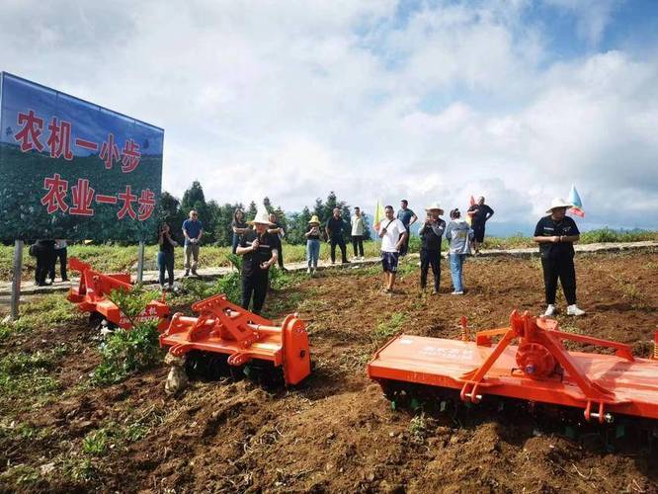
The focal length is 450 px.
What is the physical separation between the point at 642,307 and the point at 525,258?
19.2 feet

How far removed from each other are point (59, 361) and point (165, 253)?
3.93 meters

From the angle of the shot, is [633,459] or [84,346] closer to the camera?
[633,459]

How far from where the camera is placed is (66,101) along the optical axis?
8000mm

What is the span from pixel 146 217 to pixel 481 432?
8929mm

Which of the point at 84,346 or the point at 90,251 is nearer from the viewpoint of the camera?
the point at 84,346

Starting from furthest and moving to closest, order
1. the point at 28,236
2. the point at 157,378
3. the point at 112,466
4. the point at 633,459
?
the point at 28,236 > the point at 157,378 > the point at 112,466 > the point at 633,459

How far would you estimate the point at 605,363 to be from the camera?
340 centimetres

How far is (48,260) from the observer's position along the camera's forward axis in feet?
33.9

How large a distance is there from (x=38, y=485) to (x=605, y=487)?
12.3 feet

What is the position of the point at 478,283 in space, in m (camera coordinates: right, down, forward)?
(3.00, 0.72, 8.93)

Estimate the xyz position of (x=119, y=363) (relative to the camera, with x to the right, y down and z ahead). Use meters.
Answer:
(-2.51, 1.39, 5.31)

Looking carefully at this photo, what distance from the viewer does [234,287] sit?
8844mm

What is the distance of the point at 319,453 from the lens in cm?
316

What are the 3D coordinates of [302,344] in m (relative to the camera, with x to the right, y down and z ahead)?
(-0.26, 0.95, 4.36)

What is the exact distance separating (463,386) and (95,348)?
17.5 ft

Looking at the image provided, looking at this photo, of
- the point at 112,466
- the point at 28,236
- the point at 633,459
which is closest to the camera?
the point at 633,459

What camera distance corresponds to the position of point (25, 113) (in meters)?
7.30

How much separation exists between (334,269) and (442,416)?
29.6 ft

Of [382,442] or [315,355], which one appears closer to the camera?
[382,442]

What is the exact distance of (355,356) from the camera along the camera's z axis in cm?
518

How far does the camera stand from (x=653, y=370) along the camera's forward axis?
3168mm

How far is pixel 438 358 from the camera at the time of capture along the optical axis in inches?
142
